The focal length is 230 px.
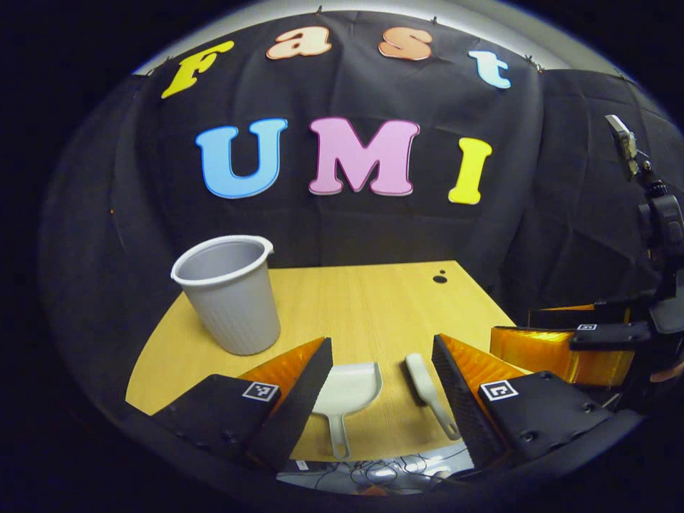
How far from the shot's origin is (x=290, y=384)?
0.088m

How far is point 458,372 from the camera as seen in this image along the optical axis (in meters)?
0.082

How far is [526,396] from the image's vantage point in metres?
0.045

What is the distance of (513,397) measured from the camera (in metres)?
0.047

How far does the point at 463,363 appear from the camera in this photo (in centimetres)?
8.8

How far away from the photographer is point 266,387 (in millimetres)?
81

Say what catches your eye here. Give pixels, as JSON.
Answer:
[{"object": "grey garbage bin", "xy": [231, 293]}, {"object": "dustpan", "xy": [346, 390]}, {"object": "small broom", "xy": [427, 393]}]
